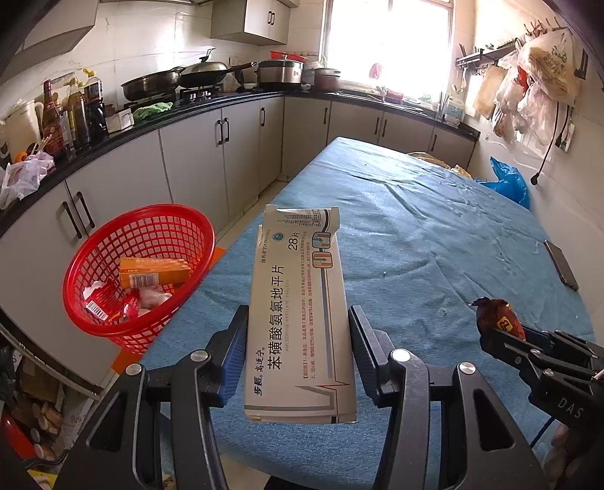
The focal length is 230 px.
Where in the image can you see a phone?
[563, 263]

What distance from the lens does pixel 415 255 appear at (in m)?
0.25

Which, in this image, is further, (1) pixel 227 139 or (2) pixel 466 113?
(2) pixel 466 113

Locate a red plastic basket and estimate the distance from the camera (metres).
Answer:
(113, 302), 0.240 metres

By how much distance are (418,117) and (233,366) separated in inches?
67.56

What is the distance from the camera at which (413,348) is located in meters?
0.17

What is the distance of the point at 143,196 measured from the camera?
680 mm

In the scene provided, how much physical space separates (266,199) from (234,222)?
0.36 meters

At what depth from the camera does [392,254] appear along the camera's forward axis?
251 millimetres

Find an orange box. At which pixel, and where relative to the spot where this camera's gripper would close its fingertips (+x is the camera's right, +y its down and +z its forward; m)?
(155, 271), offset (-0.192, -0.008, 0.134)

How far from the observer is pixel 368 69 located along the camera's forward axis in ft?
4.46

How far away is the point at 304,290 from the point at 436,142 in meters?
1.68

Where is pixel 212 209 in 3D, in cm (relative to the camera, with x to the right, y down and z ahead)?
(-46.2, -22.0, 114.6)

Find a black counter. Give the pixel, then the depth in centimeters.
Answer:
(189,105), 77.7 centimeters

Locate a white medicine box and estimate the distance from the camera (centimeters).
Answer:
[298,313], 11.3 centimeters

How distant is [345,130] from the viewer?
58.18 inches

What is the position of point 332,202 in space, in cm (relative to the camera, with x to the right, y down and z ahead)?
(4.5, -6.8, 32.2)

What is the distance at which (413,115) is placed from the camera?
4.083 ft

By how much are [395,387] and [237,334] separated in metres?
0.07

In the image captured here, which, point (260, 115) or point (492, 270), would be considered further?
point (260, 115)

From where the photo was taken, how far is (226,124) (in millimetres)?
989

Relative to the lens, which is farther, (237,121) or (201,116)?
(237,121)

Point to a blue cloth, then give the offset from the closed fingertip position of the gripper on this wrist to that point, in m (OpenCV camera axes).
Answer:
[415, 225], offset (0.166, -0.070, 0.173)
